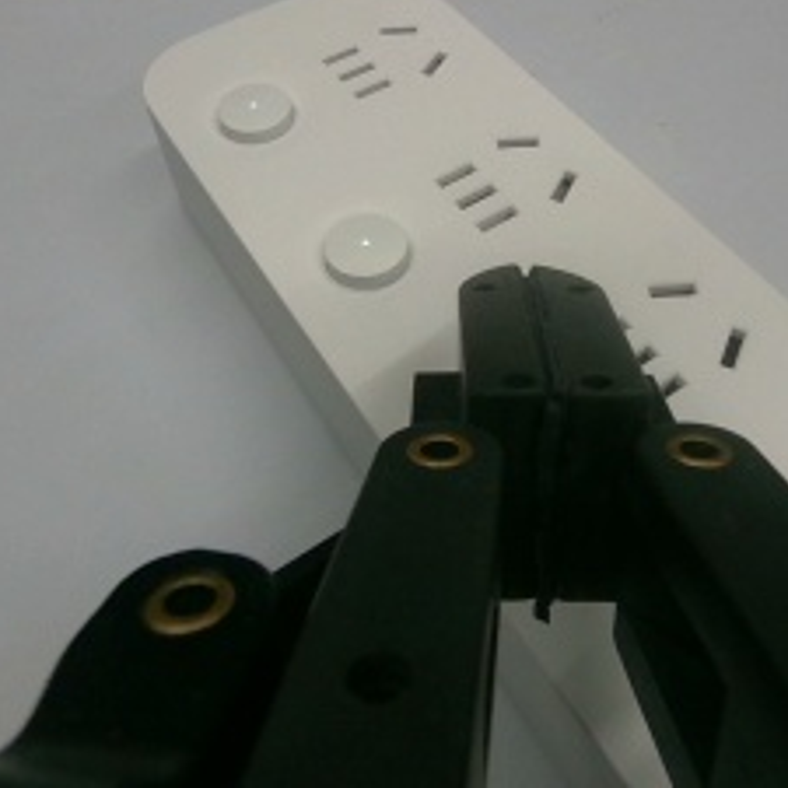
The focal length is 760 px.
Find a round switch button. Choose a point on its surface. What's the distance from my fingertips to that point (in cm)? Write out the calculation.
Where the fingertips would meet: pixel (540, 381), depth ≈ 11.2 cm
Round switch button: pixel (253, 113), depth ≈ 14.3 cm
Ahead = object depth − fingertip depth = 14.3 − 11.2 = 3.1 cm
Right of the fingertips ≈ -5.1 cm
Down from the fingertips ≈ -5.0 cm
Distance = √(ahead² + right² + down²) = √(3.1² + (-5.1)² + (-5.0)²) = 7.8 cm
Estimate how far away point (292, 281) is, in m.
0.125
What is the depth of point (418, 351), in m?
0.118
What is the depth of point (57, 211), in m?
0.177
